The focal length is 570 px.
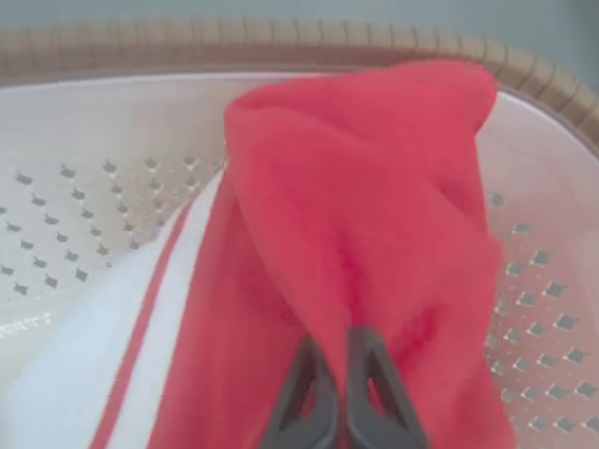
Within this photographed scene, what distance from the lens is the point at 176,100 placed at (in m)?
0.17

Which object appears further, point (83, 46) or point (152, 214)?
point (152, 214)

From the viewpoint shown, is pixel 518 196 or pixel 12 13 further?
pixel 12 13

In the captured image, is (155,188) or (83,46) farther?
(155,188)

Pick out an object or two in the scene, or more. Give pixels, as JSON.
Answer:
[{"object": "red clothing", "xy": [353, 209]}]

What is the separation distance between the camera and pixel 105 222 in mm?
218

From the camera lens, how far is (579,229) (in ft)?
0.56

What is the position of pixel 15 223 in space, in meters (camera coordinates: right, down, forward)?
(-0.099, 0.000, 0.207)

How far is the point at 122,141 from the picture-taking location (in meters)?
0.18

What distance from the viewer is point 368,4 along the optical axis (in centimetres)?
37.2

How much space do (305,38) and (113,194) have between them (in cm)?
9.4

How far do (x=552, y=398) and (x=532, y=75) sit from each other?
0.381 feet

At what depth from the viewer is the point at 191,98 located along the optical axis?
0.540 feet

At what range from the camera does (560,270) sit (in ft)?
0.60

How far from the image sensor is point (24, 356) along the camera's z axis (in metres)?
0.27

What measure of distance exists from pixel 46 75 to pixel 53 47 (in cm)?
1.0

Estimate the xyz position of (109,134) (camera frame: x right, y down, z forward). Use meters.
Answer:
(-0.056, -0.026, 0.175)
